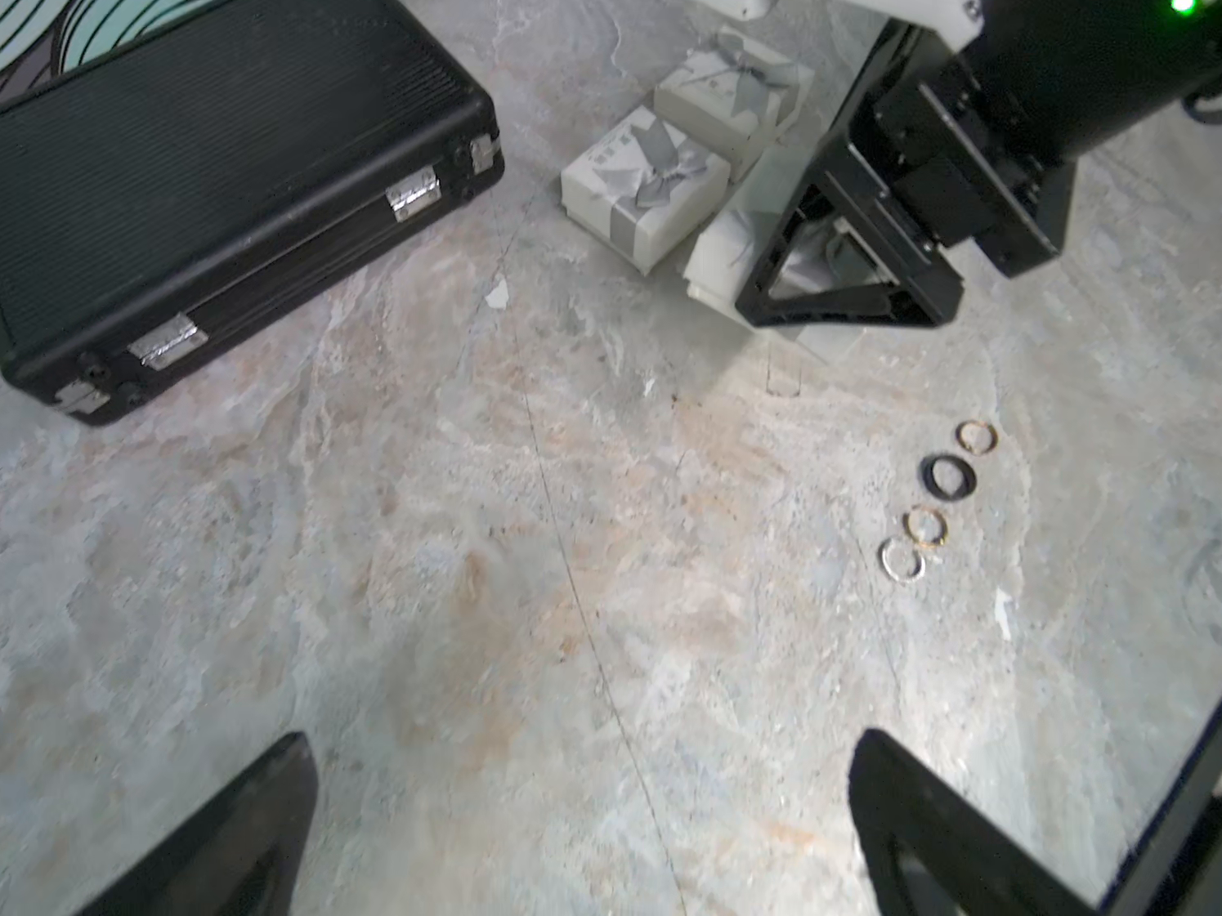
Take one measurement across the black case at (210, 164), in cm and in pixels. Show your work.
Physical size: about 20.1 cm
Edges: (147, 36), (284, 312)
Apparent size = sqrt((284 - 147)^2 + (312 - 36)^2) = 308 px
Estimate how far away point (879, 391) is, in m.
0.313
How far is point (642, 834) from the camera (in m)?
0.242
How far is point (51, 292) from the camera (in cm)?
29.3
